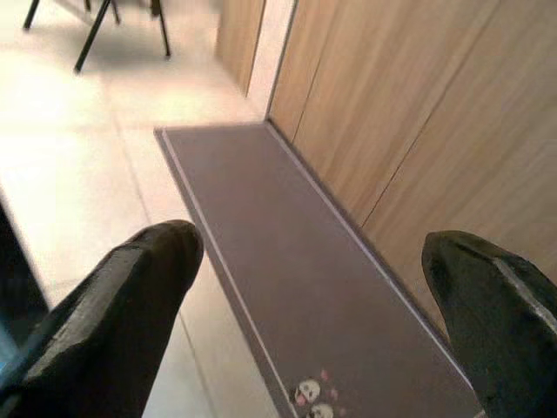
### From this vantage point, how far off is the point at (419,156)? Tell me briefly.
The depth is 0.901 m.

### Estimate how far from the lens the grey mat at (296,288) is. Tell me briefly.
0.945 m.

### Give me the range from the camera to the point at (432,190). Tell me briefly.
The point at (432,190) sits about 0.884 m away.

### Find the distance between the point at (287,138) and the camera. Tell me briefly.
About 1.436 m from the camera.

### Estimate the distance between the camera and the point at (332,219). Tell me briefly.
That's 1.154 m.

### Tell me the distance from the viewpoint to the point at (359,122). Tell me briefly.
I'd estimate 1.063 m.

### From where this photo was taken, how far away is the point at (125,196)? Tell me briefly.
Depth: 1.052 m.

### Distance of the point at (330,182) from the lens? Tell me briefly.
1.245 m.

